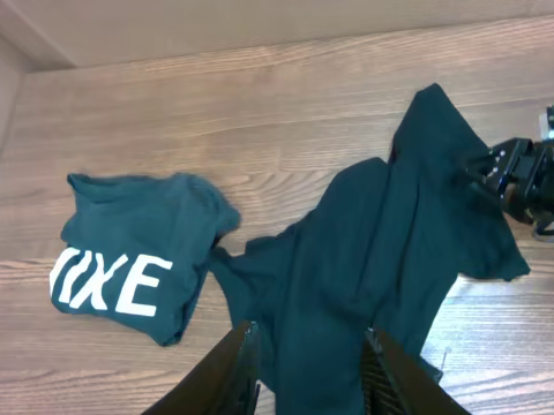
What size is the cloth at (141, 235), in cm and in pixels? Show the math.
Actual span: about 21.1 cm
Opposite edges: (113, 319), (160, 179)
Span in the image = sqrt((160 - 113)^2 + (319 - 179)^2) = 148 px
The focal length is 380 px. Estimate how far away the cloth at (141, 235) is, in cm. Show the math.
Depth = focal length * actual span / span in the image = 380 * 21.1 / 148 = 54.2 cm
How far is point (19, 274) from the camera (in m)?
0.59
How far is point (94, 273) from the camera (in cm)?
51.3
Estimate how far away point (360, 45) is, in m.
0.64
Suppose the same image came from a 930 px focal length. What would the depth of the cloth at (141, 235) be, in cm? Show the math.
Depth = focal length * actual span / span in the image = 930 * 21.1 / 148 = 132.6 cm
